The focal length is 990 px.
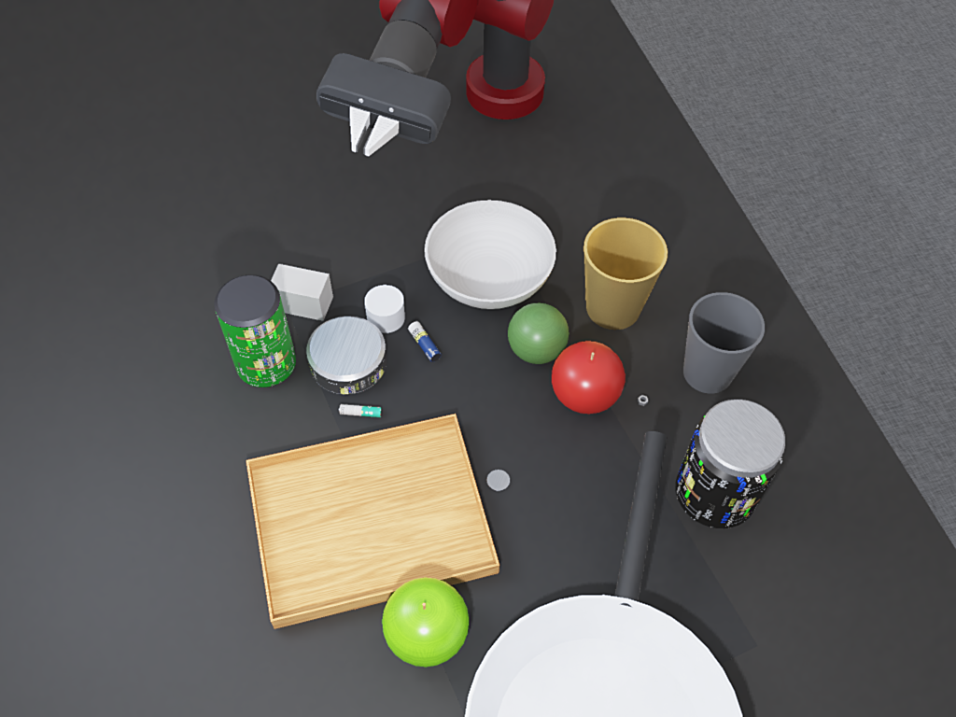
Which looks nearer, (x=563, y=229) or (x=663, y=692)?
(x=663, y=692)

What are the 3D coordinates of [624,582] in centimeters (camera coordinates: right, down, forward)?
(13.5, 20.7, 91.5)

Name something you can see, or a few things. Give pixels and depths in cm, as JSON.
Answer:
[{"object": "cylinder", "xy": [385, 308], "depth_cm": 110.1}]

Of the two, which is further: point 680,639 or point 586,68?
point 586,68

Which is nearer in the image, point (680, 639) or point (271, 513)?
point (680, 639)

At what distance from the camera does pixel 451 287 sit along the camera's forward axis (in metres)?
1.14

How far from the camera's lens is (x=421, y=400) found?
1.07 meters

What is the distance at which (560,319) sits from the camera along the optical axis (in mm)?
1064

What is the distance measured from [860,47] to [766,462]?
216.3cm

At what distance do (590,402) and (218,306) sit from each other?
39.0 centimetres

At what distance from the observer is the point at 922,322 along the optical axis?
2.18 metres

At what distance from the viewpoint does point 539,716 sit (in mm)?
888

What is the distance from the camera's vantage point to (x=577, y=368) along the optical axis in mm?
1018

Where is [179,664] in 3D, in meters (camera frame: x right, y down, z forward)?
(-0.276, 0.283, 0.914)

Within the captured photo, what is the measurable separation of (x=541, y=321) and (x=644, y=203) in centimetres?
27.8

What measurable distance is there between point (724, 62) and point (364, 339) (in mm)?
1914

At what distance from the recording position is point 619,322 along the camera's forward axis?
3.654 feet

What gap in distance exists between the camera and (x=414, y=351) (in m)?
1.11
